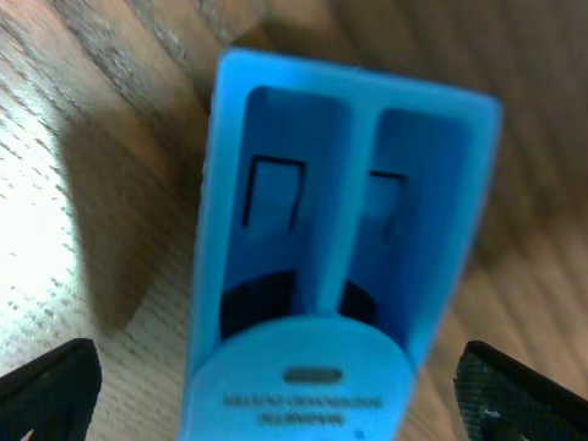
Q1. Please report the distance between the lens and the spot at pixel 332,229.
A1. Roughly 75 mm

Q2. Please report the distance between the lens and the spot at pixel 451,276.
A2. Roughly 81 mm

Q3. Please report the distance between the lens and the spot at pixel 200,80.
A3. Roughly 80 mm

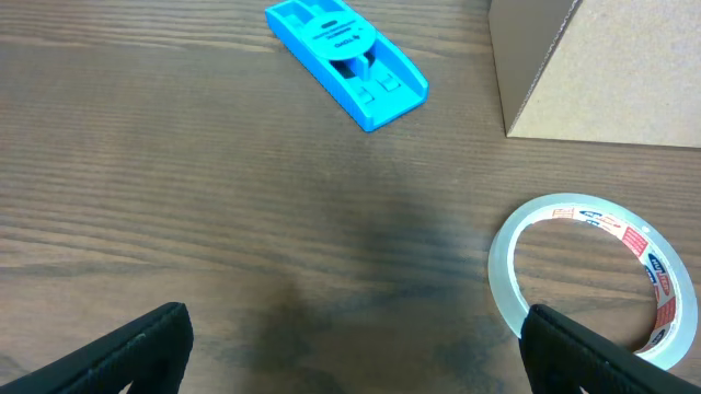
Q4. Please report the distance between the lens and the spot at pixel 572,285.
A4. Roughly 182 mm

Q5. Please report the distance between the lens and the spot at pixel 221,322.
A5. Roughly 178 mm

Q6. Please report the distance between the lens and the spot at pixel 123,71.
A6. Roughly 276 mm

